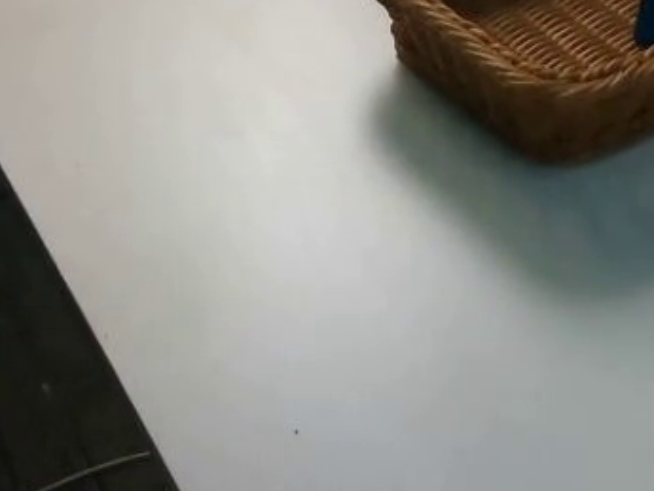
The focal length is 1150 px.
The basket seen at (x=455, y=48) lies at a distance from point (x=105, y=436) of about 106.2 centimeters.
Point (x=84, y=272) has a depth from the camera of 56.0 centimeters.
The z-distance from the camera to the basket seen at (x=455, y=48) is 58.0 centimeters.
